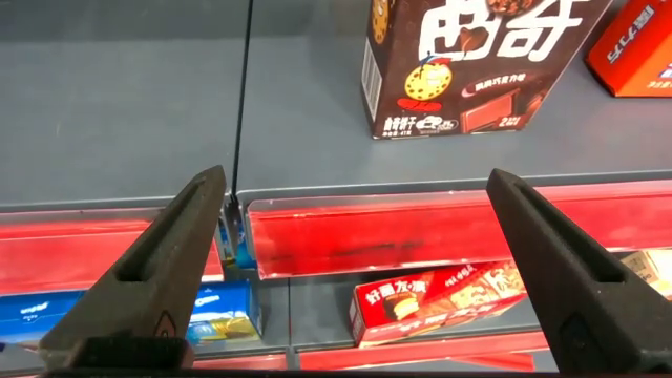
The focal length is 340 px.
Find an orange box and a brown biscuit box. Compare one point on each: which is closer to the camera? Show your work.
Orange box: at (631, 53), depth ~ 19.7 cm
Brown biscuit box: at (467, 58), depth ~ 14.9 cm
Compare the depths: 14.9 < 19.7
Closer to the camera: brown biscuit box
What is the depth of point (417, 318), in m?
0.43
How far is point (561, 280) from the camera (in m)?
0.08
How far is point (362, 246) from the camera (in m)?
0.17
